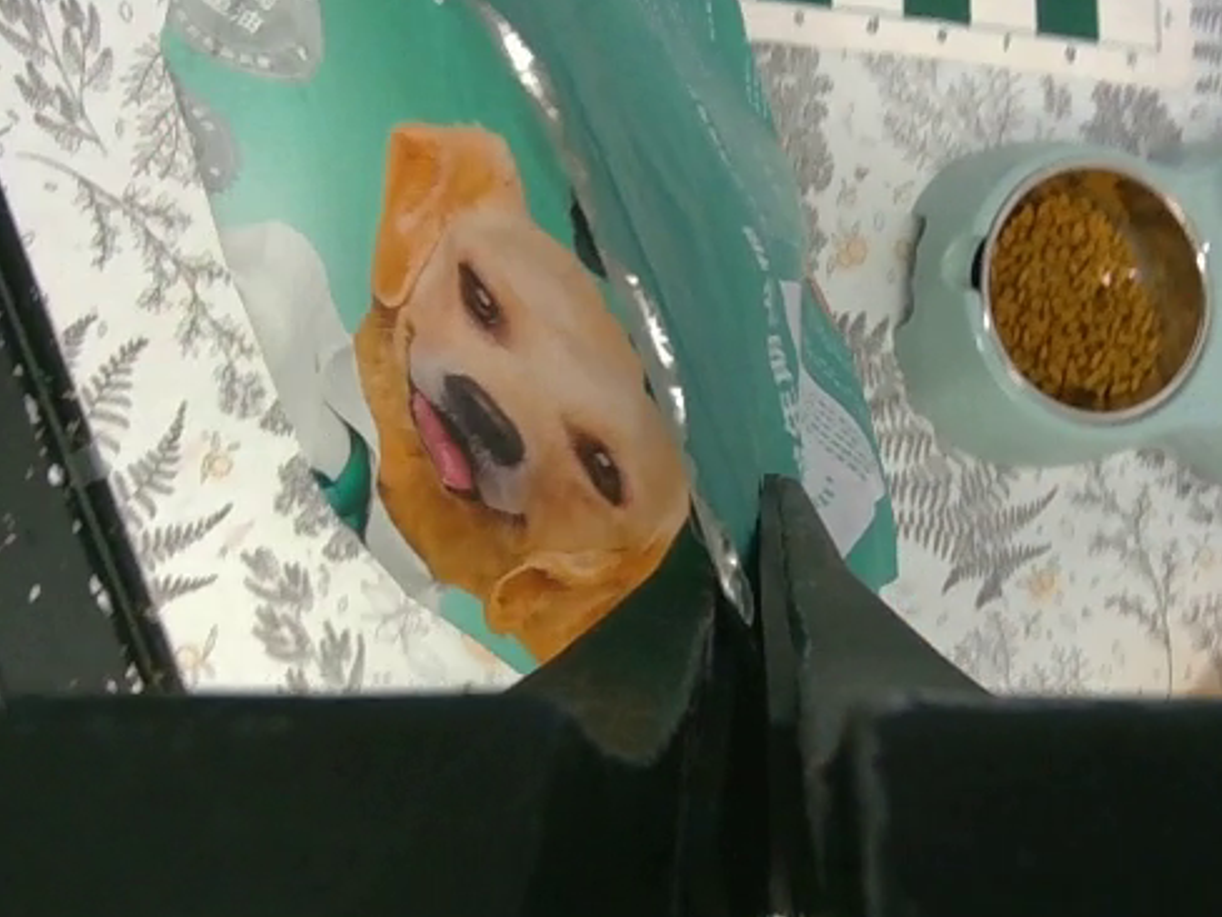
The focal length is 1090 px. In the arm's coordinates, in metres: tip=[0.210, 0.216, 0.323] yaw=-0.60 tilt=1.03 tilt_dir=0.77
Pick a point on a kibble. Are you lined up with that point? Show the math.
Kibble: at (1080, 326)
Spot straight below the gripper: (535, 499)
Gap right in the image: about 0.248 m
Gap up in the image: about 0.078 m
Image right, in the arm's axes = (cos(yaw), sin(yaw)) = (cos(-0.60), sin(-0.60)) = (0.825, -0.565)
Image up, in the arm's axes = (-sin(yaw), cos(yaw)) = (0.565, 0.825)
Move = gap right * image right + gap up * image up = 0.248 * (0.825, -0.565) + 0.078 * (0.565, 0.825) = (0.249, -0.076) m
New position = tip + move = (0.210, 0.216) + (0.249, -0.076) = (0.459, 0.140) m
Distance to move = sqrt(0.249^2 + (-0.076)^2) = 0.260 m
Lined up (within 0.02 m)? 0.260 >= 0.02, so no
